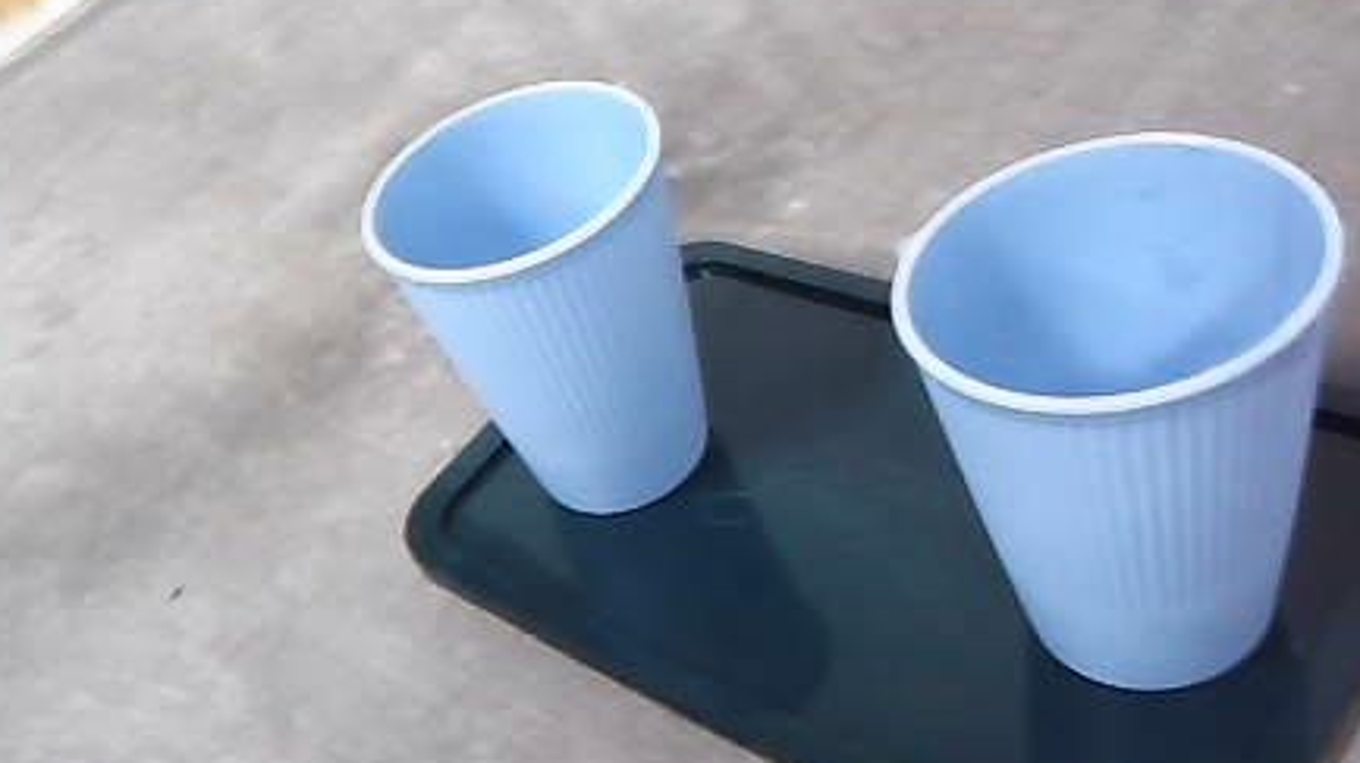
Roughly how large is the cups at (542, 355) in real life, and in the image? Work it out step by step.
Real size ≈ 12.1 cm
Edge pixels: (495, 98), (570, 505)
Apparent size = √((570 - 495)² + (505 - 98)²) = 414 px
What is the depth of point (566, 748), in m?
0.386
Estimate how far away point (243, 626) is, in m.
0.459
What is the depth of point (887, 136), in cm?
52.2
